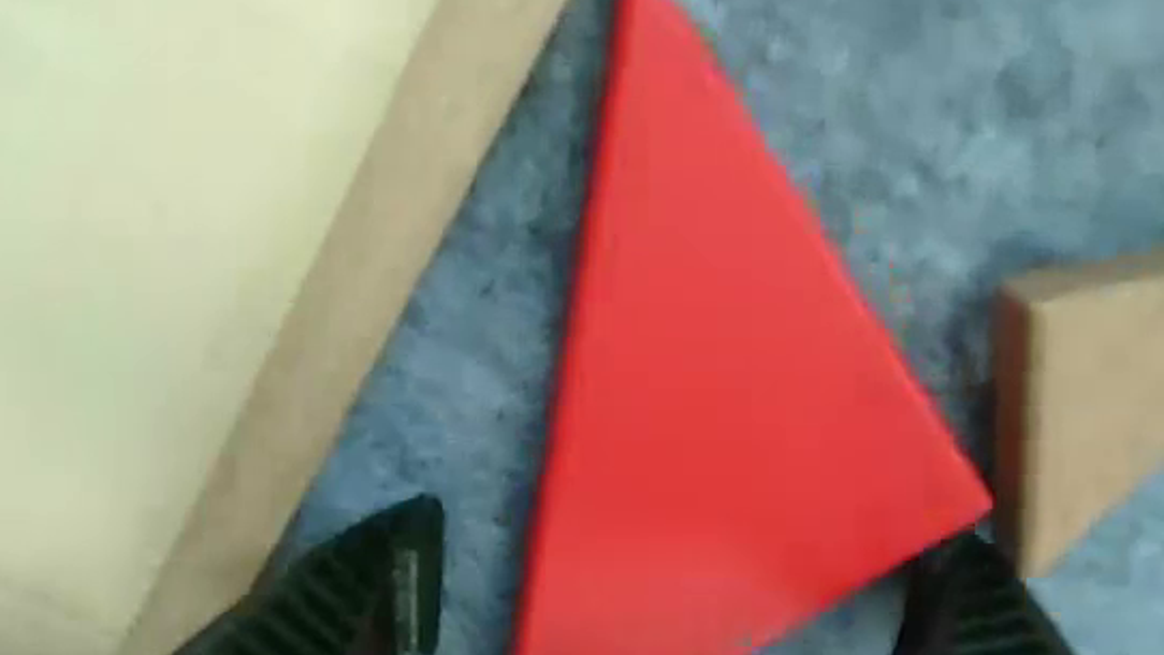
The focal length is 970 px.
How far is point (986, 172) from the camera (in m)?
0.100
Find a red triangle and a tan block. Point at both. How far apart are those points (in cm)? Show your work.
Red triangle: pixel (714, 404), depth ≈ 10.1 cm
Tan block: pixel (1079, 404), depth ≈ 9.9 cm
Difference across the image ≈ 3.7 cm
Depth difference = 10.1 − 9.9 = 0.2 cm
Distance = √(difference across the image² + depth difference²) = √(3.7² + 0.2²) = 3.7 cm
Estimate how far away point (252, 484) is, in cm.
10.3
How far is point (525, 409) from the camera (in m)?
0.109
